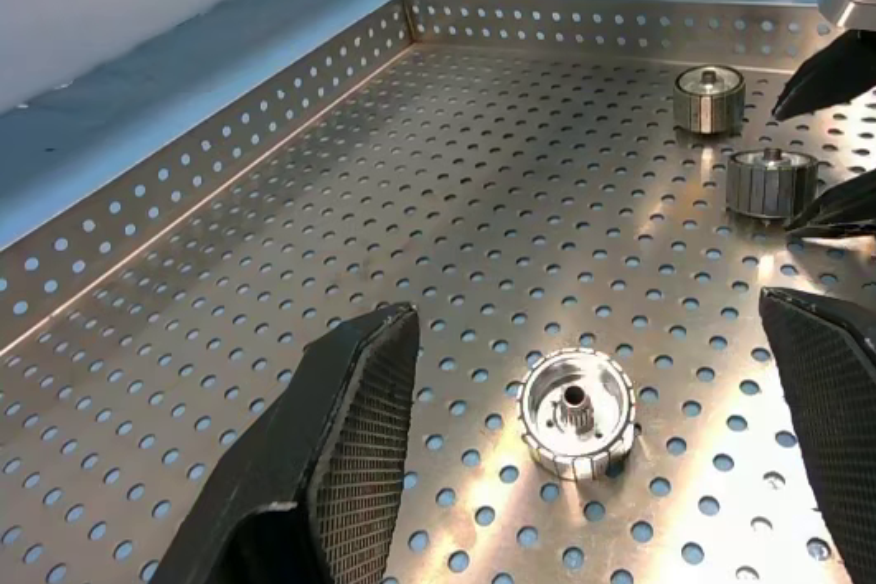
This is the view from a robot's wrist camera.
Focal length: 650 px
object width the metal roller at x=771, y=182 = 1.4 in
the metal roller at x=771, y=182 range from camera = 10.2 in
